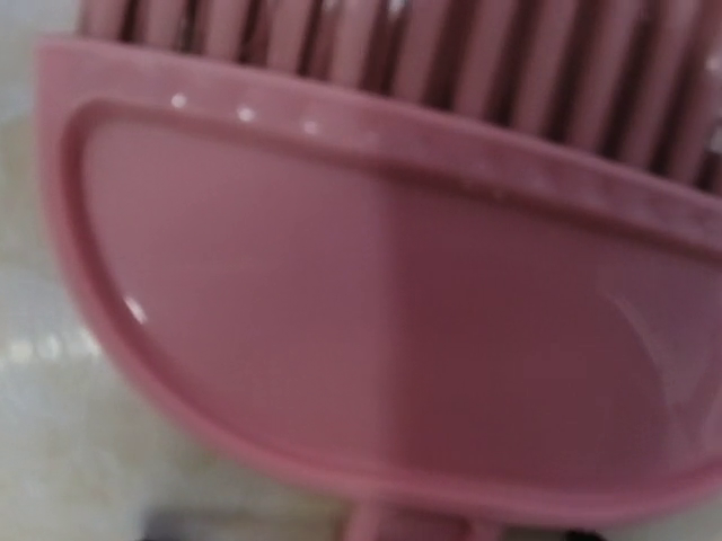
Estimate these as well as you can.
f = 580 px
(1) What's the depth to the spot at pixel (267, 106), in inches?
Solution: 2.7 inches.
(2) What is the direct line distance between the spot at pixel (267, 106) and the spot at pixel (395, 214), in inches?
Solution: 0.8 inches.
(3) I'm wondering how far the spot at pixel (637, 228) is from the spot at pixel (598, 17). I need it in inches.
Solution: 1.1 inches.
(4) The spot at pixel (588, 160): more than 1 inch from the lens or not? Yes or no?
Solution: Yes.
(5) please estimate depth for the spot at pixel (395, 214)
I need it in inches.
Solution: 2.9 inches.
(6) Distance between the spot at pixel (588, 160) and the spot at pixel (553, 95) please
I need it in inches.
Solution: 0.4 inches.
(7) how far away is the spot at pixel (637, 228) from the camera in this shot
I need it in inches.
Solution: 2.8 inches.
